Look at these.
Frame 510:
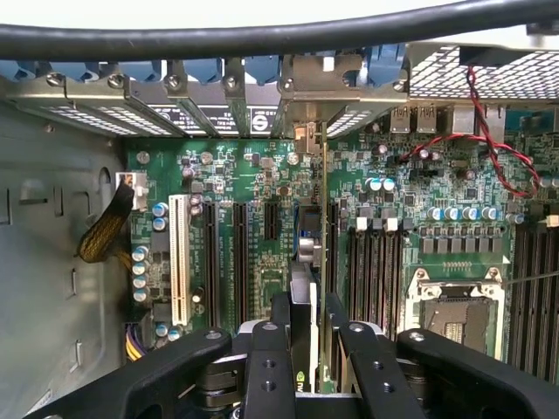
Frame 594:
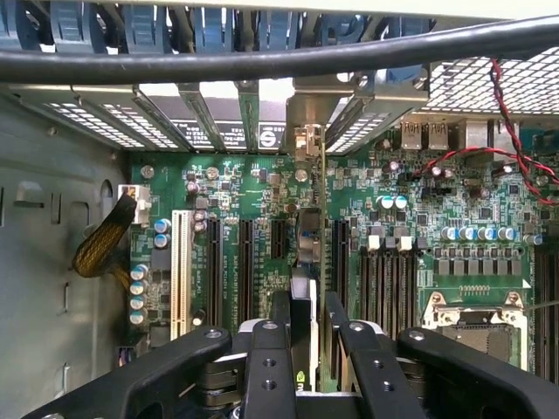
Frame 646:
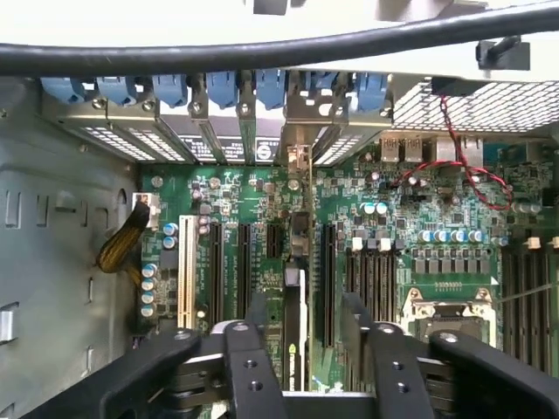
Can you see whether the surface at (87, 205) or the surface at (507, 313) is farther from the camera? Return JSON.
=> {"estimate": "surface at (507, 313)"}
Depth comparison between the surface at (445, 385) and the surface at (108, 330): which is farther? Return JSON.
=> {"estimate": "surface at (108, 330)"}
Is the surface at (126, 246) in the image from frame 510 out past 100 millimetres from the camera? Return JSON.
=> {"estimate": true}
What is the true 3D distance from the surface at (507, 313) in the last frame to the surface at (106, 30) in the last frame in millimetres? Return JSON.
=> {"estimate_mm": 311}
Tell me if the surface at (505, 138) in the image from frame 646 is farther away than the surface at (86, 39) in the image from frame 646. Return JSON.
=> {"estimate": true}
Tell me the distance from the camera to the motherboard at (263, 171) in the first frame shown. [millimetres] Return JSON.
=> {"estimate_mm": 235}
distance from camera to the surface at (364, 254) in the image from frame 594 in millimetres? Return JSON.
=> {"estimate_mm": 226}
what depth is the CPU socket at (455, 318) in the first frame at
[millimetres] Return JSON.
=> {"estimate_mm": 249}
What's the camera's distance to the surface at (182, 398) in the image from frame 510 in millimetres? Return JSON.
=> {"estimate_mm": 93}
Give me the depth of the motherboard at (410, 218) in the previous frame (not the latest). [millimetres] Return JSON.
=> {"estimate_mm": 232}
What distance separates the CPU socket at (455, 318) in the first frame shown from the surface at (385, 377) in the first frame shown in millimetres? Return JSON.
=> {"estimate_mm": 202}
